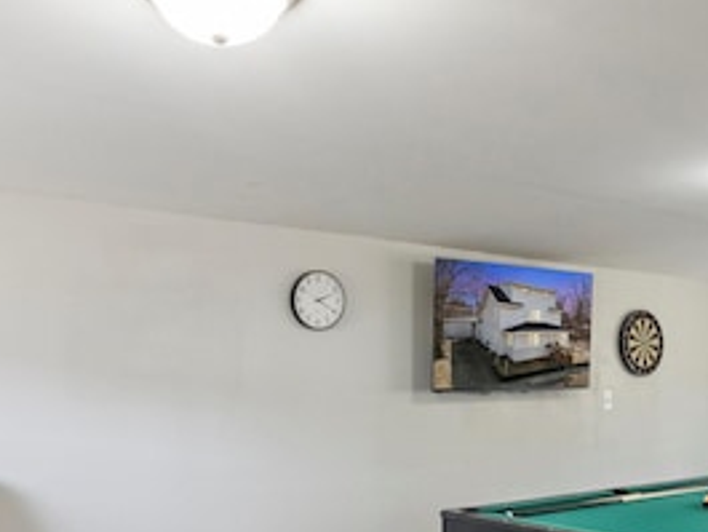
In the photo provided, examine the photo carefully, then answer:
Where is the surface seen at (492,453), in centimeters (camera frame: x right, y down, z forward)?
(87, 116, 510)

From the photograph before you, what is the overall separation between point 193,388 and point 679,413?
3.82m

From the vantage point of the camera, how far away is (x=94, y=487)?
3860 millimetres

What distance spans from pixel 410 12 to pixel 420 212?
2181 mm

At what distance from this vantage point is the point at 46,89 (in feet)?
8.51

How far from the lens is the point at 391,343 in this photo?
480 centimetres

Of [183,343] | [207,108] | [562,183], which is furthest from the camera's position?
[183,343]

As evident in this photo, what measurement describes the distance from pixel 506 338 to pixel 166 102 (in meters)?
2.87

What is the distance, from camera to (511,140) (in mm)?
2930

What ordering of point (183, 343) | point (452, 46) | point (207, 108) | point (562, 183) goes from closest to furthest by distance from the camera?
point (452, 46) < point (207, 108) < point (562, 183) < point (183, 343)

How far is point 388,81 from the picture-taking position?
2.41 meters

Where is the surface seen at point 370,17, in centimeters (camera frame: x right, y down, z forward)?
(5, -56, 201)

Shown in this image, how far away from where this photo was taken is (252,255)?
4.40m

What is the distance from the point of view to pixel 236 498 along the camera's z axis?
420 centimetres

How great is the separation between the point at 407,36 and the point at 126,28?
66 cm

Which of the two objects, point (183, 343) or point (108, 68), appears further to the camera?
point (183, 343)

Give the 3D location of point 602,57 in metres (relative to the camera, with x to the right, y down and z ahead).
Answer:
(0.65, -0.54, 2.18)

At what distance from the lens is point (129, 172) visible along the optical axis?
11.4ft

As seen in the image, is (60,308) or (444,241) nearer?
(60,308)

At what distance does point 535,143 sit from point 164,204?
184 cm

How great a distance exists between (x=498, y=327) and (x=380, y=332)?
2.36 feet

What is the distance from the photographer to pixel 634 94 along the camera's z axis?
245cm

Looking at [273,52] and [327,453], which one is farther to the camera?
[327,453]
